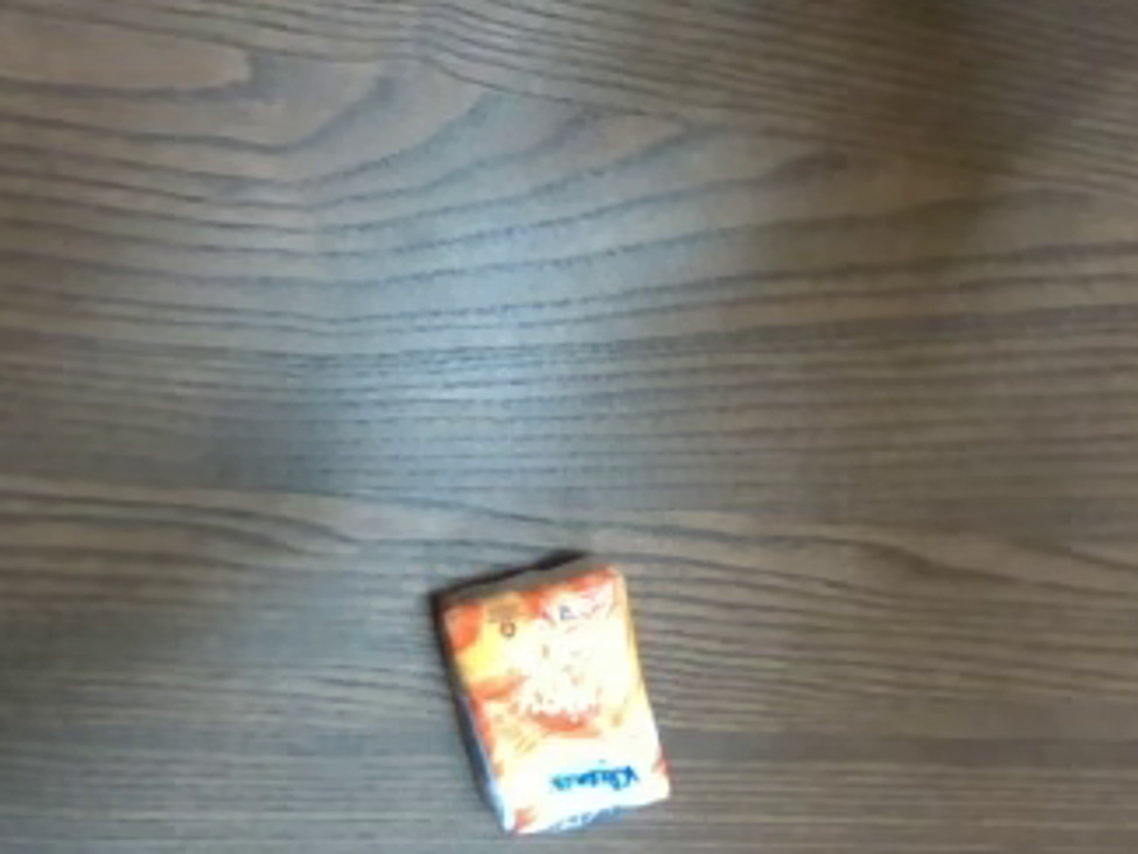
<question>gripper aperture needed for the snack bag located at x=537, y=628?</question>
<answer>0.052 metres</answer>
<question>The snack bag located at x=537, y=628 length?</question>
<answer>0.078 metres</answer>
